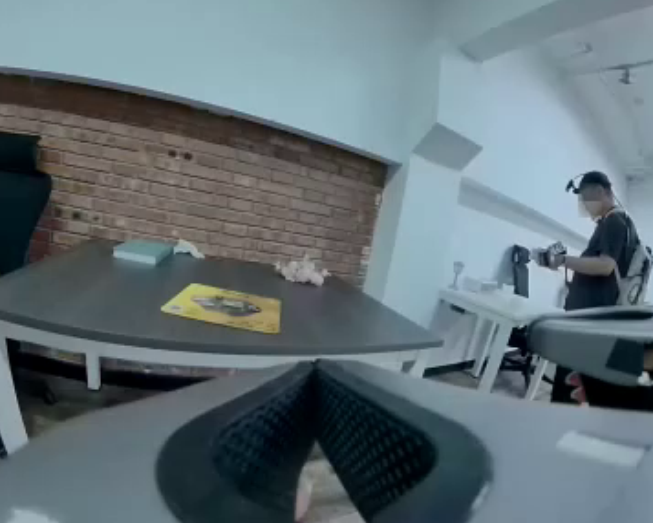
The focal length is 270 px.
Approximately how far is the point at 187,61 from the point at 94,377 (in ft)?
5.12

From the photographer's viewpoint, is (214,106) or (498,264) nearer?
(214,106)

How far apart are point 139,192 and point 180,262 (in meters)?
0.38

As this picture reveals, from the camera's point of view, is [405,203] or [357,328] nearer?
[357,328]

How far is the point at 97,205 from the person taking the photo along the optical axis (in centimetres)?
97.7

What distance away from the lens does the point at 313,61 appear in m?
1.11

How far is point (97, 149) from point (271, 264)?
0.98 m

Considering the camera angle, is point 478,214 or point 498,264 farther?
point 498,264

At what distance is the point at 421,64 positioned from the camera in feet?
4.29

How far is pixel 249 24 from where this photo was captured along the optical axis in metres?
0.95

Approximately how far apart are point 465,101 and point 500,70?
1050mm

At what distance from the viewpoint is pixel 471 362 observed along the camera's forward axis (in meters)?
2.42

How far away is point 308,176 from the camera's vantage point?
4.498 ft

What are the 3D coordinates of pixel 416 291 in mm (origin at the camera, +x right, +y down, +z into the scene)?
(522, 182, 1585)

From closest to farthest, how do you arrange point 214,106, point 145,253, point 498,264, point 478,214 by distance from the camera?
point 145,253
point 214,106
point 478,214
point 498,264

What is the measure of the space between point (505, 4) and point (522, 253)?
6.796ft

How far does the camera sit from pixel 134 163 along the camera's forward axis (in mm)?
1009

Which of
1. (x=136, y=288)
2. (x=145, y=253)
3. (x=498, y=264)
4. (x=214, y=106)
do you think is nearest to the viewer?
(x=136, y=288)

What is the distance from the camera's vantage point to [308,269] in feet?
3.83

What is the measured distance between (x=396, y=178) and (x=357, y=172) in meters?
0.22

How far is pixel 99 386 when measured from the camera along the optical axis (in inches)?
44.43

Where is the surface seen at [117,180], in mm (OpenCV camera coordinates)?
(-910, -336, 993)

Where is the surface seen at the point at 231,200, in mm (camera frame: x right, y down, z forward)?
(-448, -284, 1231)
